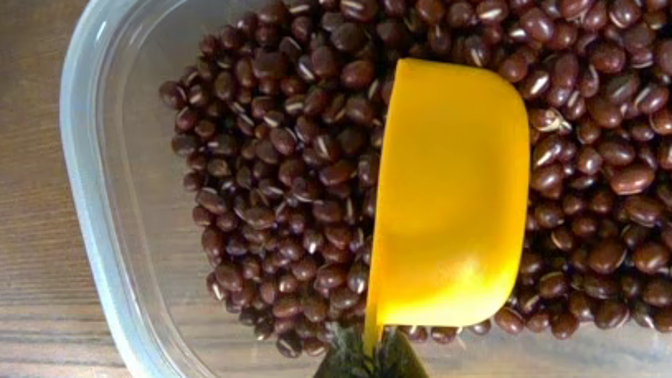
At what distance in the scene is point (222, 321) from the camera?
21.4 cm

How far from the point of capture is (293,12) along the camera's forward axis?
13.1 cm

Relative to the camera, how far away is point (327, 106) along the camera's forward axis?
129 millimetres

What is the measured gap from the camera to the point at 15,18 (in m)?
0.23

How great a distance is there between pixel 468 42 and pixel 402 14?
18mm

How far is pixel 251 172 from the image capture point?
137 mm

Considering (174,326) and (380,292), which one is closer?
(380,292)

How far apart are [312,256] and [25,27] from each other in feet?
0.57

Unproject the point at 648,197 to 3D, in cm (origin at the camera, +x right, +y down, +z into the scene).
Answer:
(6.9, 0.2, 11.3)

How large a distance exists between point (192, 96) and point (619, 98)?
10.2cm

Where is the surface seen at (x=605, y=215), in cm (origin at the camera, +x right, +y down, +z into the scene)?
(6.2, 0.6, 12.0)

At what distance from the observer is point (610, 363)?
162mm

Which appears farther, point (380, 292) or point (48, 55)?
point (48, 55)

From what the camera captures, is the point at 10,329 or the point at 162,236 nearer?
the point at 162,236

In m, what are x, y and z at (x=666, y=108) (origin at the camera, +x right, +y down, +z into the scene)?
(0.070, -0.017, 0.107)

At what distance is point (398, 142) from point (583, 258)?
0.195ft

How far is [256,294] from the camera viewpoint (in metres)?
0.14

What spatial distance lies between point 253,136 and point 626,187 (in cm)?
8.9

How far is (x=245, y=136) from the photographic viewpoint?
14.0cm

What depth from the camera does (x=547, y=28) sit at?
111 millimetres

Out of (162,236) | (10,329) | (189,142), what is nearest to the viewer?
(189,142)

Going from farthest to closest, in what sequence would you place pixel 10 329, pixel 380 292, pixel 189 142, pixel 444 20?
1. pixel 10 329
2. pixel 189 142
3. pixel 444 20
4. pixel 380 292

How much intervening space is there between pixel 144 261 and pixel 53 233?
49 mm
